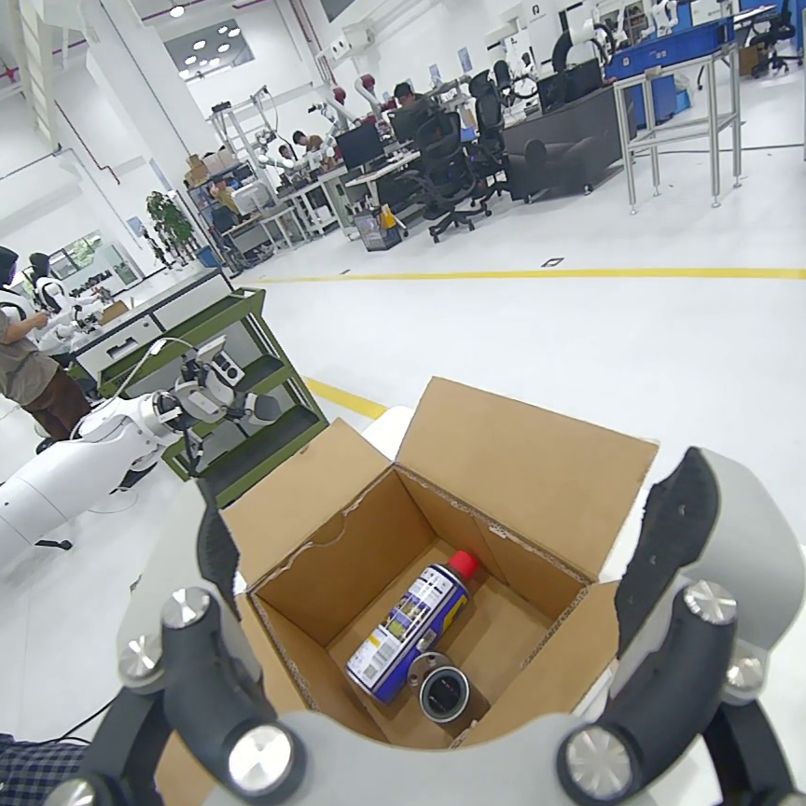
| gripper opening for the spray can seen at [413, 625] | 6.4 cm |
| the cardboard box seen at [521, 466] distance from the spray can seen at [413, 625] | 22.0 cm |
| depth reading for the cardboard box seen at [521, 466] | 42.6 cm |
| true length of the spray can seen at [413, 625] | 19.3 cm |
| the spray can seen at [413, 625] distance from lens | 49.7 cm |
